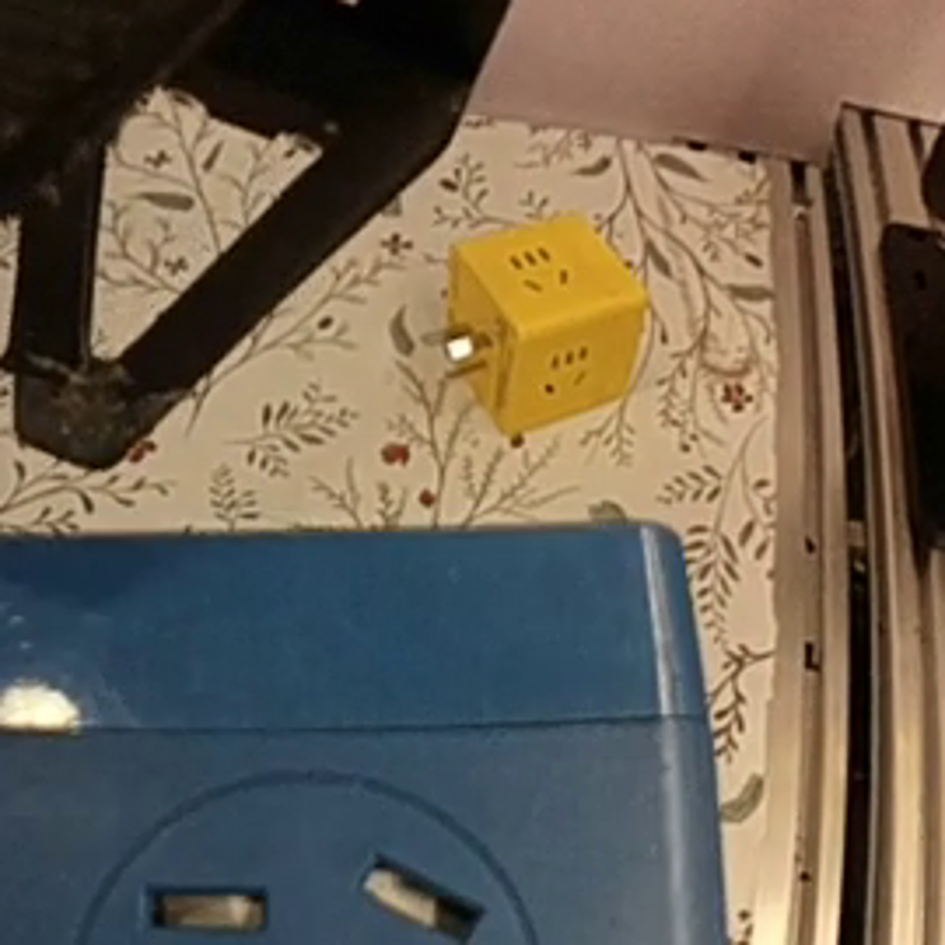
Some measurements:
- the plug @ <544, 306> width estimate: 3.1 inches
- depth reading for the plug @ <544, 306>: 17.3 inches
